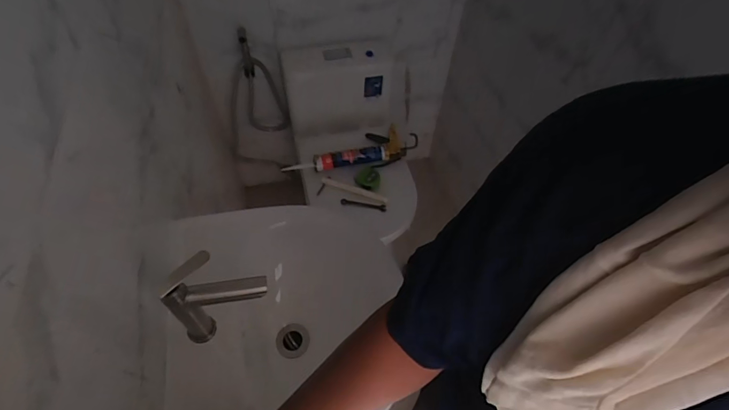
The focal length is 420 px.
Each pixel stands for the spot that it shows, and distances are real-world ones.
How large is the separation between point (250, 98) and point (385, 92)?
0.515 m

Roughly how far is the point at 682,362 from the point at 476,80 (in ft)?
5.339

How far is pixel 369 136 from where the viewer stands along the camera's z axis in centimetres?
146.9

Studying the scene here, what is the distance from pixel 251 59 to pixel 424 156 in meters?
0.949

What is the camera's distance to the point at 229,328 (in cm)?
74.6

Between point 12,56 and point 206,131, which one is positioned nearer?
point 12,56

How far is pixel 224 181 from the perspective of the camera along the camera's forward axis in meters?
1.854

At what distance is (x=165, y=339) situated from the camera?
0.674 meters

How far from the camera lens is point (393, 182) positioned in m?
1.361

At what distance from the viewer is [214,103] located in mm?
1512

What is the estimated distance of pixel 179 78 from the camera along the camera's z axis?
1382mm

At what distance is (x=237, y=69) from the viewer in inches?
55.52

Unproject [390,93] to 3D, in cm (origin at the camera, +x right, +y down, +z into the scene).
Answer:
(10.3, -44.3, 167.2)

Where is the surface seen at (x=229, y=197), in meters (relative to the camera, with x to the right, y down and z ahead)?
(-0.617, -0.035, 1.924)

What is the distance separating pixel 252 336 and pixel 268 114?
108.9 cm

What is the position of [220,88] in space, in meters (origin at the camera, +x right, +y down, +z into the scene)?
(-0.500, -0.404, 1.462)

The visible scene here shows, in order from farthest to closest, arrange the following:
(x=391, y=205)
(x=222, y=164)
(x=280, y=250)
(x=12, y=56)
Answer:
(x=222, y=164), (x=391, y=205), (x=280, y=250), (x=12, y=56)

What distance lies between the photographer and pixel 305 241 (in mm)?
778

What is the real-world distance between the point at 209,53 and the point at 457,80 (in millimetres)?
923

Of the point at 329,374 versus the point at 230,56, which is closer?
the point at 329,374

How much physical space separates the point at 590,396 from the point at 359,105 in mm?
1445

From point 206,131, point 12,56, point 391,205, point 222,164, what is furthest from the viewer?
point 222,164
